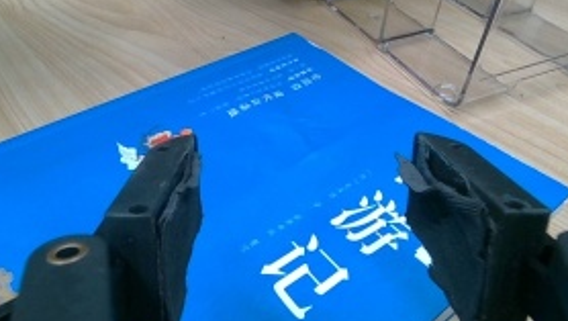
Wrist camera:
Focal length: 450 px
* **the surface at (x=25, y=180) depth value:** 18.1 cm
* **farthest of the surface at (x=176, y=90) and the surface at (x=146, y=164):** the surface at (x=176, y=90)
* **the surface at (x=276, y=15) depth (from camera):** 34.3 cm
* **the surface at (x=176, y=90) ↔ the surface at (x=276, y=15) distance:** 15.0 cm
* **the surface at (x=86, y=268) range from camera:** 6.1 cm
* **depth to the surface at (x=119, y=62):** 29.3 cm
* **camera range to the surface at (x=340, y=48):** 31.1 cm
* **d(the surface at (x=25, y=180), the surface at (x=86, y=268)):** 14.5 cm
